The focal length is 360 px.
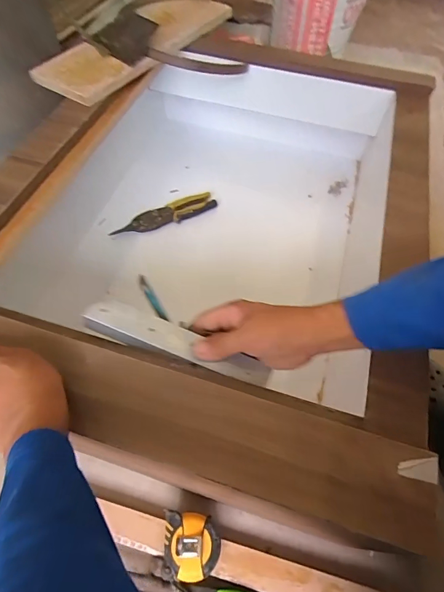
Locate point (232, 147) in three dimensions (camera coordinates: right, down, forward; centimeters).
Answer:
(2.9, -40.5, 99.3)

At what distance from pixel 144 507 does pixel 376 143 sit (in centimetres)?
83.4

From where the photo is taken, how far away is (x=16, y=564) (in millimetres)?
187

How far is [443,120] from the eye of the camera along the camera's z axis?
111.2cm

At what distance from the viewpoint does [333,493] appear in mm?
320

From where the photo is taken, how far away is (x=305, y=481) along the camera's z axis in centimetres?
32.5

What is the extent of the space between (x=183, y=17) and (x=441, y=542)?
958mm

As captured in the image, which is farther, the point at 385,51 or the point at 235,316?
the point at 385,51

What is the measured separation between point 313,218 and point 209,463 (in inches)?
25.51

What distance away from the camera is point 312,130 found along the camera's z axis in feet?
2.757

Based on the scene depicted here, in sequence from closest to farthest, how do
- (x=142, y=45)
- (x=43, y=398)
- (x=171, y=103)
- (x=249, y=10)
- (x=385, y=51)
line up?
(x=43, y=398), (x=142, y=45), (x=171, y=103), (x=249, y=10), (x=385, y=51)

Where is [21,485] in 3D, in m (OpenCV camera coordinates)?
(-0.130, 0.122, 0.235)

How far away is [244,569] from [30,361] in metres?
0.389

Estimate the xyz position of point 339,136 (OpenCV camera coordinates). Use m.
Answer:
(0.269, -0.366, 0.835)

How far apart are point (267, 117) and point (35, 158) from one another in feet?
1.719

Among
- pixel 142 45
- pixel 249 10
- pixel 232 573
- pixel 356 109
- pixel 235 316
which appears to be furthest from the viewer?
pixel 249 10

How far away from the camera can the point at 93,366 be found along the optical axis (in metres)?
0.371

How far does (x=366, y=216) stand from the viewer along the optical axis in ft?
2.651

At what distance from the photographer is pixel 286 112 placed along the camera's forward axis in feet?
2.656

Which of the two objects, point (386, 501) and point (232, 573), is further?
point (232, 573)

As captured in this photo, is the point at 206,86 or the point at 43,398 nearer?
the point at 43,398

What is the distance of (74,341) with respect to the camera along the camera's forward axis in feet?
1.262

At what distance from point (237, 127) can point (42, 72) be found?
450mm
